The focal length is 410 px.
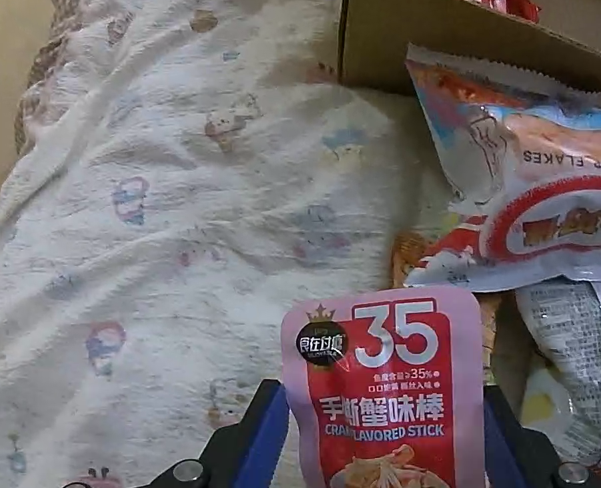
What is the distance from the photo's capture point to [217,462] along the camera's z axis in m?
0.080

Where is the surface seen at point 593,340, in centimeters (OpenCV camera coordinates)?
(10.3, 3.3, 11.6)

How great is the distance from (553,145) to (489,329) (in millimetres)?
73

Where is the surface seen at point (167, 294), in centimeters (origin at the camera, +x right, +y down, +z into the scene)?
(-6.2, 2.2, 18.2)

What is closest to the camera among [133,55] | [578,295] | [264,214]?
[578,295]

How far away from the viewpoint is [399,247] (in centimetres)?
17.7

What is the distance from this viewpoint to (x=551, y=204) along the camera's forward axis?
118 millimetres

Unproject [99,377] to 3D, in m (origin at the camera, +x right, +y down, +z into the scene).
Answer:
(-0.094, 0.056, 0.165)

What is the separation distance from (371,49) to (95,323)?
0.177 m

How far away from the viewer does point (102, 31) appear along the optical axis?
246 mm

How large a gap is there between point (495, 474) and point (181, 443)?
12.7cm

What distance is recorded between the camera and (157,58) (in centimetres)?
22.8

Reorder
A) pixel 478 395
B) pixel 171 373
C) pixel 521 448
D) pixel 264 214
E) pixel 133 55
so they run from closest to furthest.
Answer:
pixel 521 448 < pixel 478 395 < pixel 171 373 < pixel 264 214 < pixel 133 55

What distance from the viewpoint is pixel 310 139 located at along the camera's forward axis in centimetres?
18.8

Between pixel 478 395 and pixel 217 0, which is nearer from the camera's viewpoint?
pixel 478 395

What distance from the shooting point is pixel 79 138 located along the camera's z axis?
22.3 cm

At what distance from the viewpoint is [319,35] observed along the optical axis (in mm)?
218

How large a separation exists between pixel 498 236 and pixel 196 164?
0.144 metres

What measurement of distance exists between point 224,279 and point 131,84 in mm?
140

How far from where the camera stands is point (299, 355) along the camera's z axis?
0.120 metres

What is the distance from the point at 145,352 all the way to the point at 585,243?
18.7cm

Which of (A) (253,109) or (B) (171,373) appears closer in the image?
(B) (171,373)
